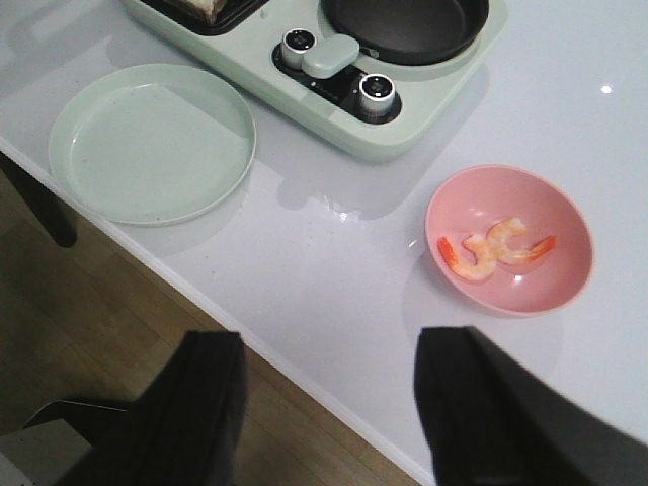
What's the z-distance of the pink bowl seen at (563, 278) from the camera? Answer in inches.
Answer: 15.8 in
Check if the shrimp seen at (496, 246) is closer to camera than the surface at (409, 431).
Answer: No
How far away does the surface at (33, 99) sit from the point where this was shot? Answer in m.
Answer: 0.498 m
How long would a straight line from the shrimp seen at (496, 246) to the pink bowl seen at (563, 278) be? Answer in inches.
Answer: 2.3 in
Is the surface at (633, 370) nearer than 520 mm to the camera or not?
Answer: Yes
